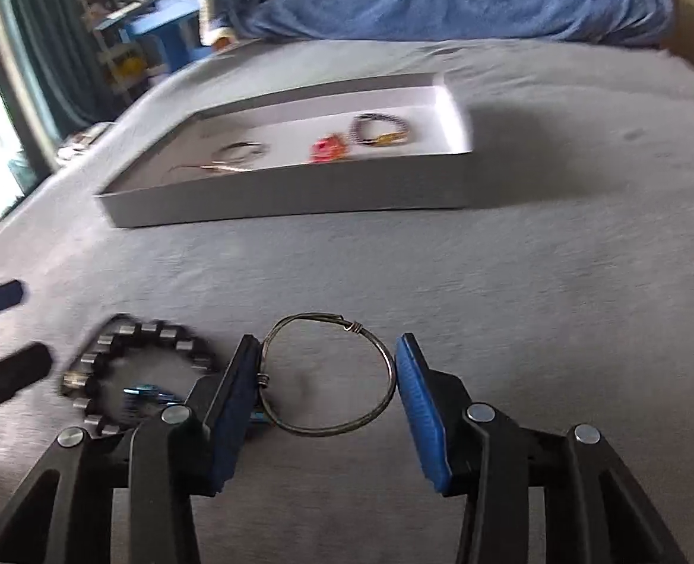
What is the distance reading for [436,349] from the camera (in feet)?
0.489

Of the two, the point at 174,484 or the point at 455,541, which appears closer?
the point at 174,484

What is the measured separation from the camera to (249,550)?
98 mm

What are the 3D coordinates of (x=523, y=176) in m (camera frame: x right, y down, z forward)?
(0.127, -0.073, 0.231)

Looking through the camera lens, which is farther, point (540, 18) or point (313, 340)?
point (540, 18)

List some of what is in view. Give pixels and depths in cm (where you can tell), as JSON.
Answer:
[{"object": "thin wire bangle", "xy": [330, 378]}, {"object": "tray", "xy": [306, 200], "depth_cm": 22.8}]

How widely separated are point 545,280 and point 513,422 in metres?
0.112

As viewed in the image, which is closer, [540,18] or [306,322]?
[306,322]

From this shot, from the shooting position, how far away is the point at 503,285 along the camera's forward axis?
0.166 meters

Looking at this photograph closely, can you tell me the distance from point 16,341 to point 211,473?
257 mm

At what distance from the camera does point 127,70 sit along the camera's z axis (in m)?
1.650

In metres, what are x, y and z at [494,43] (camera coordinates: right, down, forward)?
(0.318, -0.488, 0.600)

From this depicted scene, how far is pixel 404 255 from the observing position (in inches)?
7.62

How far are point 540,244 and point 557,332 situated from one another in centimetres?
6.0

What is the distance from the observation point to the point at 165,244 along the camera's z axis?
0.798 ft

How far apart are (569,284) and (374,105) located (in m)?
0.278

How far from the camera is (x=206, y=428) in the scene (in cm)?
7.4

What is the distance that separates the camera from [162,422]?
7.1 centimetres
